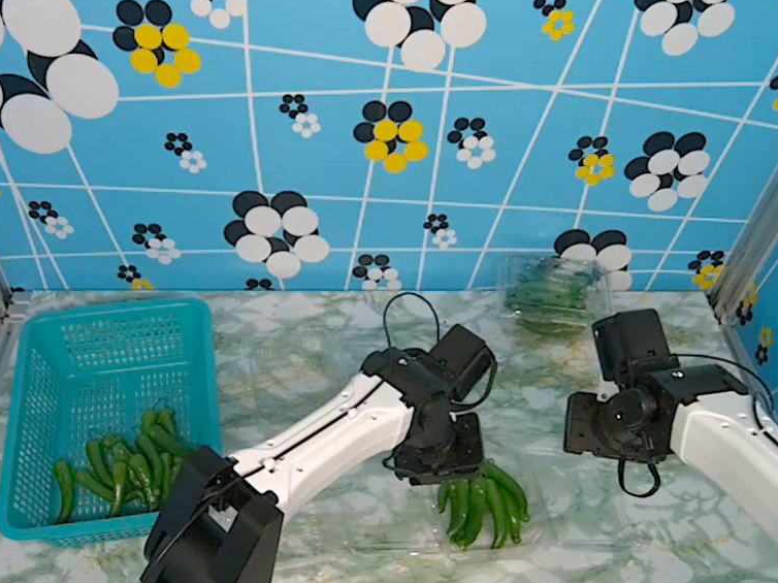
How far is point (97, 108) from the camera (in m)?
1.018
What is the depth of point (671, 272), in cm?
121.6
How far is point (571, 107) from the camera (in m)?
1.012
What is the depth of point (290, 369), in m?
1.135
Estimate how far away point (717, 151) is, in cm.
105.8
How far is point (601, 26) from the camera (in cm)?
93.0
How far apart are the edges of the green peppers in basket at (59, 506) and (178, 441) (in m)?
0.172
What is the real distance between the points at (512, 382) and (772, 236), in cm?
44.8
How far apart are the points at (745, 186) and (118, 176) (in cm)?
91.2
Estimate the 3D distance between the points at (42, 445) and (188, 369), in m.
0.236
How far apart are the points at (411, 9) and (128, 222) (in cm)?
52.1
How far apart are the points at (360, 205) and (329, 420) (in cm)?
57.7
